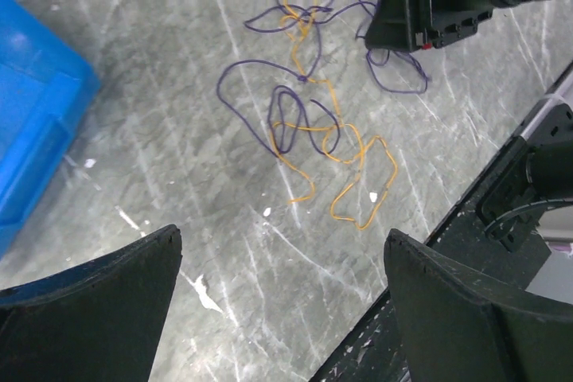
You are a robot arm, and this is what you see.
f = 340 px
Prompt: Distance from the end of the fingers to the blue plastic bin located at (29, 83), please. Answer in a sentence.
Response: The separation between the fingertips and the blue plastic bin located at (29, 83) measures 23.4 centimetres.

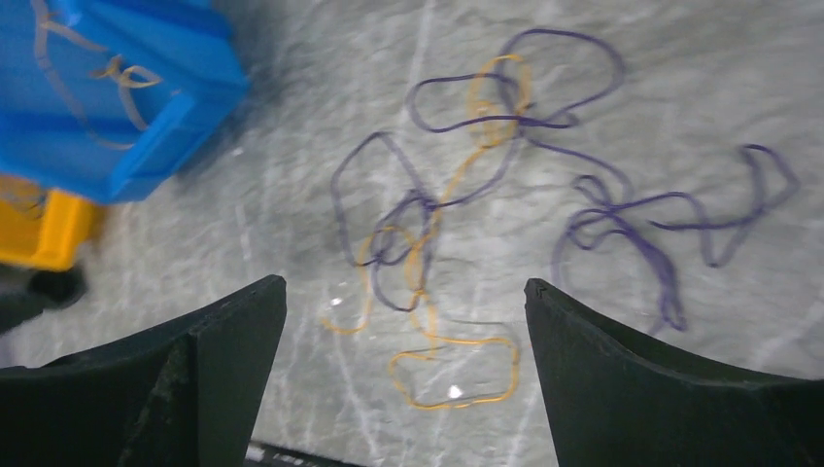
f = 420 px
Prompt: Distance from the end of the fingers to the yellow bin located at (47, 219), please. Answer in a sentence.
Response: The separation between the fingertips and the yellow bin located at (47, 219) measures 42.5 centimetres.

